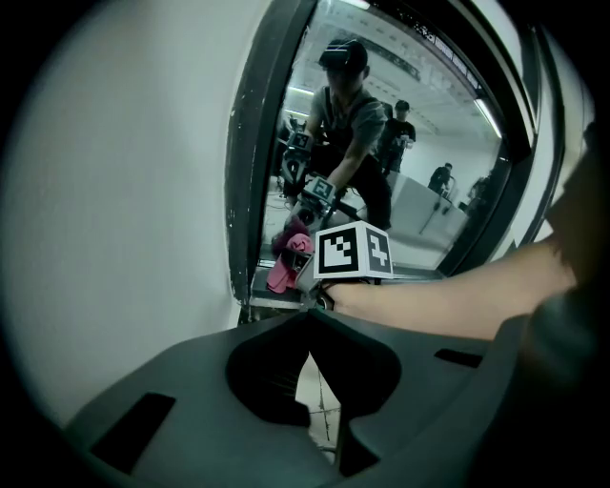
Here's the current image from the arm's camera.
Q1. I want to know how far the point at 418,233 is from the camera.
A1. Around 128.1 cm.

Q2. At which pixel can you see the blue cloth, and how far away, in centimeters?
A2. Not in frame.

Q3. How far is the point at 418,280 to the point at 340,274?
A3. Around 57.4 cm.

